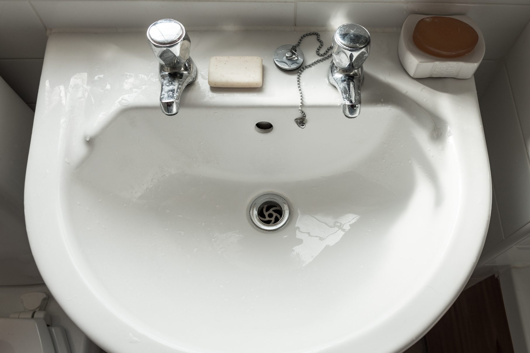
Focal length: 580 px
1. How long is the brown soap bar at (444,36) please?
Approximately 8 cm.
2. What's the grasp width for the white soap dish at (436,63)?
Approximately 11 cm.
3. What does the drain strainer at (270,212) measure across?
Approximately 5 cm.
